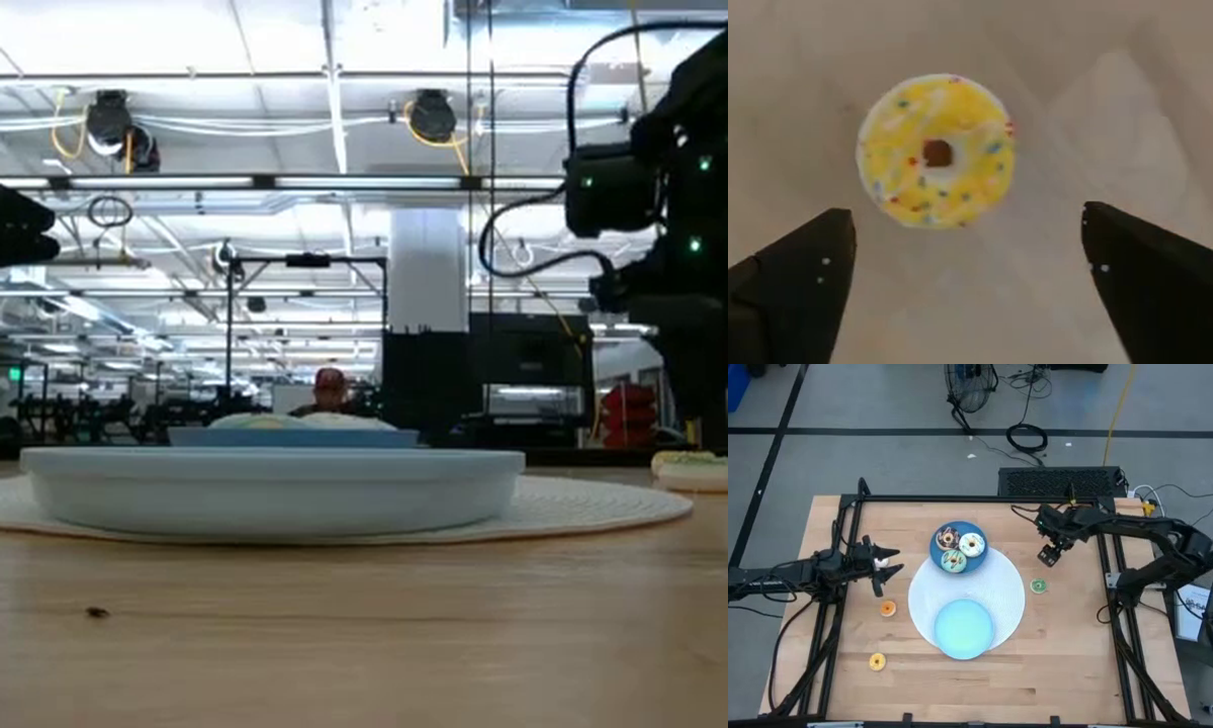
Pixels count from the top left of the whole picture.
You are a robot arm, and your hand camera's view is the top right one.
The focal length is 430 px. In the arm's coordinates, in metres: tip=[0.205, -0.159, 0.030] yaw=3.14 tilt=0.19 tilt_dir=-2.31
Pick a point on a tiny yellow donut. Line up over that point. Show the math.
Tiny yellow donut: pixel (937, 152)
Going straight down, the gripper lands at: (955, 193)
Offset right in the picture ~ -0.005 m
Offset up in the picture ~ 0.012 m
Picture right, in the arm's axes = (cos(yaw), sin(yaw)) = (cos(3.14), sin(3.14)) = (-1.000, 0.002)
Picture up, in the arm's axes = (-sin(yaw), cos(yaw)) = (-0.002, -1.000)
Move = offset right * picture right + offset up * picture up = -0.005 * (-1.000, 0.002) + 0.012 * (-0.002, -1.000) = (0.005, -0.012) m
Goal = tip + move = (0.205, -0.159) + (0.005, -0.012) = (0.210, -0.171) m
Distance to move = sqrt(0.005**2 + (-0.012)**2) = 0.013 m
Lined up to begin with (within 0.02 m)? 0.013 < 0.02, so yes
